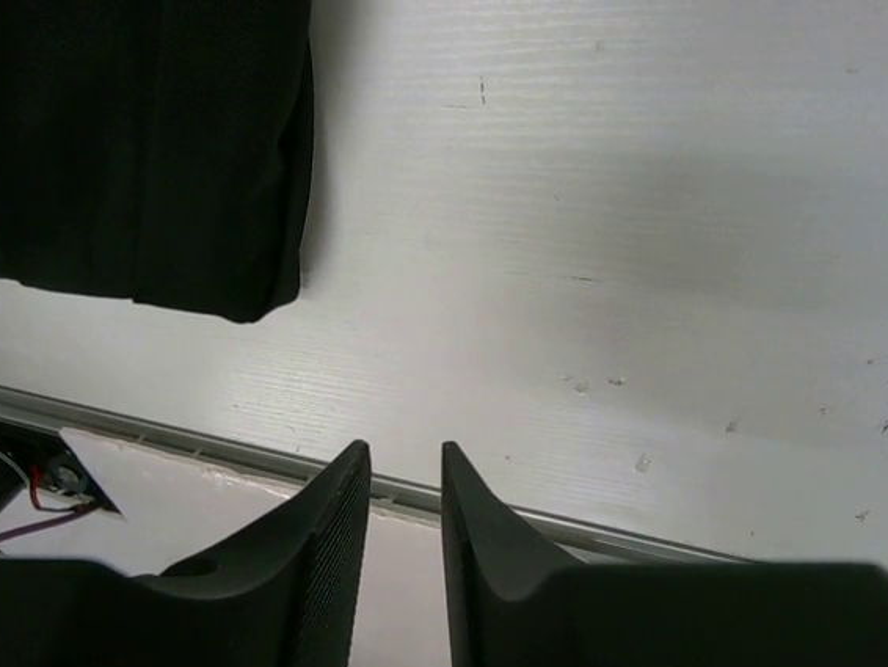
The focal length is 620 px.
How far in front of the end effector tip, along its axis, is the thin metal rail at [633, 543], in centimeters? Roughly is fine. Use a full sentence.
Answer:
The fingertips would draw level with the thin metal rail at [633, 543] after a forward move of 6 cm.
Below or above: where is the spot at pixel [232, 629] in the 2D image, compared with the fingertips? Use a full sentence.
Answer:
In the 2D image, the spot at pixel [232, 629] is below the fingertips.
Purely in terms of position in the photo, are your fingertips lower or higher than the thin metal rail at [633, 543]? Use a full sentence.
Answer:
In the photo, the fingertips appear higher than the thin metal rail at [633, 543].
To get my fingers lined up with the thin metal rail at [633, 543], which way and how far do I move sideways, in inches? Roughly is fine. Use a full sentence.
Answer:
Seen from the wrist camera, the thin metal rail at [633, 543] is offset from the fingertips by 5 in to the right.
